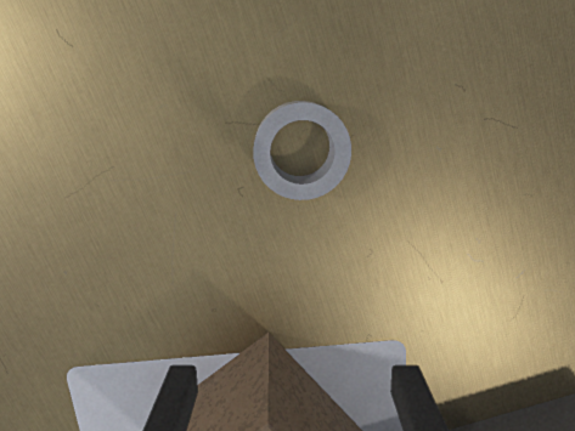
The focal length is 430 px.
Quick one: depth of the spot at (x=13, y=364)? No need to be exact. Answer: Approximately 0.26 m.
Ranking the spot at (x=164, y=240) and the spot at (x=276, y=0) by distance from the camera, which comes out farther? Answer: The spot at (x=164, y=240) is further.
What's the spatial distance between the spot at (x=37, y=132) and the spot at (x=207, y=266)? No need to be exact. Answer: approx 0.11 m
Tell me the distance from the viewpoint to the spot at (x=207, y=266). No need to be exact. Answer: 0.25 m from the camera.
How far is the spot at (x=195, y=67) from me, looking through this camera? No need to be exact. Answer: It's about 0.22 m away.
